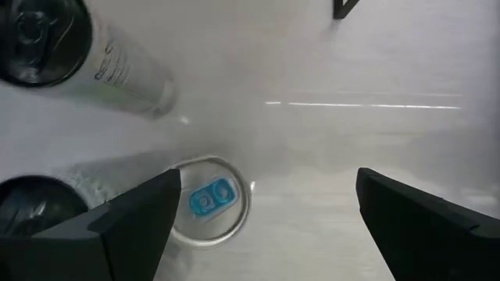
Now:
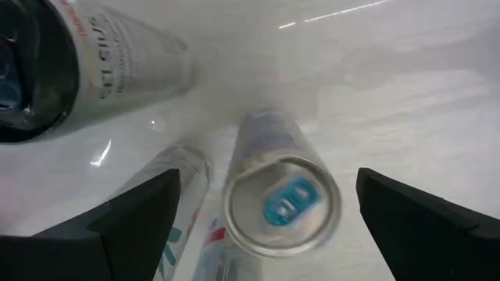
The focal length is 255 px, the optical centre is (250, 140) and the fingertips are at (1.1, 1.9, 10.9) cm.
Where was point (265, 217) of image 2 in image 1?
[189, 204]
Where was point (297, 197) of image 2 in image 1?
[217, 193]
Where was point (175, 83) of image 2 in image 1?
[153, 102]
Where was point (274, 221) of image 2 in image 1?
[195, 209]
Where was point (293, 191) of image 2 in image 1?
[215, 187]
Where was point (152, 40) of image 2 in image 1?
[145, 61]
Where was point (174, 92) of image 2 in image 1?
[150, 110]
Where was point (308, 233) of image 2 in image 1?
[221, 229]
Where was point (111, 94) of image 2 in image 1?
[102, 78]
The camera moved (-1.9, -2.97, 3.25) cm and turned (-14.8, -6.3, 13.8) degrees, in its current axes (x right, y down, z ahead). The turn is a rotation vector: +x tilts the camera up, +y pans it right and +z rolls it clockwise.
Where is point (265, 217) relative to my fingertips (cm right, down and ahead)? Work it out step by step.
In image 1: (189, 204)
Lens distortion: small
Corrected for the turn = (189, 204) rotated by (14.8, 6.3, -13.8) degrees = (228, 146)
Parallax in y = 146 - 217 = -71 px
Pixels from centre = 146 - 140 = 6 px
Depth = (focal length * move down - pixels from centre * move ahead) / parallax = (255 * (-2.97) - 6 * 3.25) / (-71) = (-757.35 - 19.5) / (-71) = -776.85 / (-71) = 10.9 cm
Right of the camera = (x - centre x) * depth / focal length = (265 - 250) * 10.9 / 255 = 0.6 cm
Down from the camera = (y - centre y) * depth / focal length = (217 - 140) * 10.9 / 255 = 3.3 cm
From the fingertips = (right, down, depth) - fingertips = (0.6, 3.3, 10.9) - (1.1, 1.9, 10.9) = (-0.5, 1.4, 0.0) cm
Between the fingers? maybe
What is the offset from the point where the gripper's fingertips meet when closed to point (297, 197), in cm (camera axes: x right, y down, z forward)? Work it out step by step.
In image 1: (217, 193)
Lens distortion: small
Corrected for the turn = (217, 193) rotated by (14.8, 6.3, -13.8) degrees = (251, 130)
Parallax in y = 130 - 197 = -67 px
Pixels from centre = 130 - 140 = -10 px
Depth = (focal length * move down - pixels from centre * move ahead) / parallax = (255 * (-2.97) - (-10) * 3.25) / (-67) = (-757.35 - (-32.5)) / (-67) = -724.85 / (-67) = 10.8 cm
Right of the camera = (x - centre x) * depth / focal length = (297 - 250) * 10.8 / 255 = 2.0 cm
Down from the camera = (y - centre y) * depth / focal length = (197 - 140) * 10.8 / 255 = 2.4 cm
From the fingertips = (right, down, depth) - fingertips = (2.0, 2.4, 10.8) - (1.1, 1.9, 10.9) = (0.9, 0.5, -0.1) cm
Between the fingers? yes
